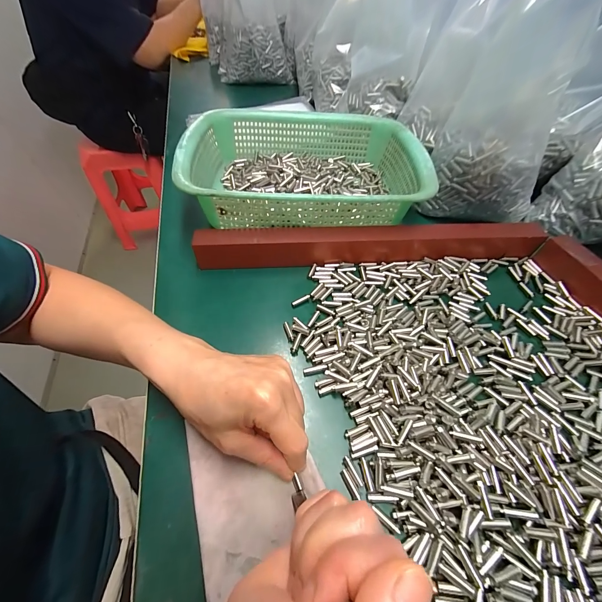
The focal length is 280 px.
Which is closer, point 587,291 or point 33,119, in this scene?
point 587,291

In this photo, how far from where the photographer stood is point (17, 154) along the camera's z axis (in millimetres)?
1141

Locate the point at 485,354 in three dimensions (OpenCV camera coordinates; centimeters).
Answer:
(17.3, 5.0, 26.2)

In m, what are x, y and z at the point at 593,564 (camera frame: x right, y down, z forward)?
(0.182, 0.164, 0.173)

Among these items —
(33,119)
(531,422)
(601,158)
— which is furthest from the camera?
(33,119)

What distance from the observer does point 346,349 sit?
25.4 cm

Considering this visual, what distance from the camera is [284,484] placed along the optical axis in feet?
0.648

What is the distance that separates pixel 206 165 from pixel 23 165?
134.1cm

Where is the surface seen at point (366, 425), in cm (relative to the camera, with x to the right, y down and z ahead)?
(5.2, 9.8, 22.0)

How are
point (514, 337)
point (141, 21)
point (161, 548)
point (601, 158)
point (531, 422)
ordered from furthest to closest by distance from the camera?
point (141, 21) > point (601, 158) > point (514, 337) > point (531, 422) > point (161, 548)

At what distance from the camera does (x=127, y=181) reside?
4.736 ft

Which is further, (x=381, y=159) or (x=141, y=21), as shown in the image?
(x=141, y=21)

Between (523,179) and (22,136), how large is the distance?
5.392 ft

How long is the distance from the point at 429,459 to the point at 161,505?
189mm

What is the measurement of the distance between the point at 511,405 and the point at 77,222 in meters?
1.699

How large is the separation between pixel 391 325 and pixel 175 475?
0.215 metres

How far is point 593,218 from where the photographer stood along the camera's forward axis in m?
0.322

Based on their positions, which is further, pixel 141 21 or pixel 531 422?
pixel 141 21

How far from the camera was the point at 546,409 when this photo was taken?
0.232 meters

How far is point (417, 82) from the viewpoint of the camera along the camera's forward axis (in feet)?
1.364

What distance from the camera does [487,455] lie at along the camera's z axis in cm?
20.6

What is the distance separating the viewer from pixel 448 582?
168 mm

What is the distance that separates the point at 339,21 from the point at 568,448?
67.9 cm
